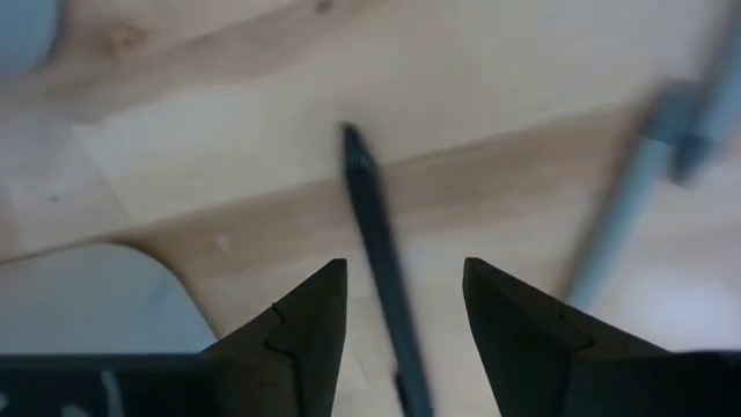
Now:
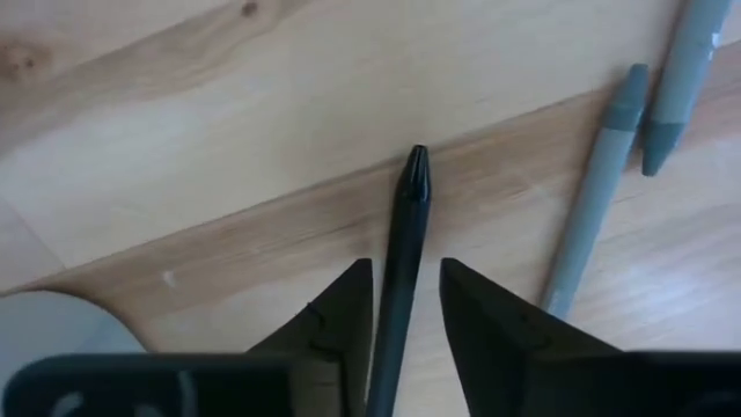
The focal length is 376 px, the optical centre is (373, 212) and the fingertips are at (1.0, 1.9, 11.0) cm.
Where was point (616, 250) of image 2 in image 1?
[644, 253]
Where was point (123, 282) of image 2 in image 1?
[183, 241]
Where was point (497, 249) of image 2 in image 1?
[521, 245]
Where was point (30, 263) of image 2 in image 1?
[105, 218]
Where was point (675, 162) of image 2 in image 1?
[709, 175]
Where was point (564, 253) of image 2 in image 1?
[592, 250]
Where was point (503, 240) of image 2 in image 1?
[531, 235]
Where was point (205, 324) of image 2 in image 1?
[249, 290]
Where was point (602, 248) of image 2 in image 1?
[631, 249]
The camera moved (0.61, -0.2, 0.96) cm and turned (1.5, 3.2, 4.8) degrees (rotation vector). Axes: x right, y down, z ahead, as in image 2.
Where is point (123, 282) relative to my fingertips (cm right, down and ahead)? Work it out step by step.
Match in image 1: (183, 241)
Lens distortion: small
With the camera's turn undone = (183, 241) rotated by (-1.5, -3.2, -4.8) degrees = (159, 269)
Shift in x = 159 - 123 = 36 px
Pixels from centre = 159 - 373 = -214 px
Depth = (focal length * move right - pixels from centre * move ahead) / shift = (376 * 0.61 - (-214) * 0.96) / 36 = (229.36 - (-205.44)) / 36 = 434.8 / 36 = 12.1 cm
Right of the camera: about -8.2 cm
Down from the camera: about 2.3 cm
From the fingertips = (right, down, depth) - fingertips = (-8.2, 2.3, 12.1) - (1.0, 1.9, 11.0) = (-9.2, 0.4, 1.1) cm
Between the fingers? no
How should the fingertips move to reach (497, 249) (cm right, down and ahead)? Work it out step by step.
Match in image 1: (521, 245)
Lens distortion: small
With the camera's turn undone = (521, 245) rotated by (-1.5, -3.2, -4.8) degrees = (500, 243)
Shift in y = 243 - 249 = -6 px, too small to triangulate
Estimated depth: about 11.6 cm
Right of the camera = (x - centre x) * depth / focal length = (497 - 373) * 11.6 / 376 = 3.8 cm
Down from the camera = (y - centre y) * depth / focal length = (249 - 212) * 11.6 / 376 = 1.1 cm
From the fingertips = (right, down, depth) - fingertips = (3.8, 1.1, 11.6) - (1.0, 1.9, 11.0) = (2.8, -0.8, 0.6) cm
Between the fingers? maybe
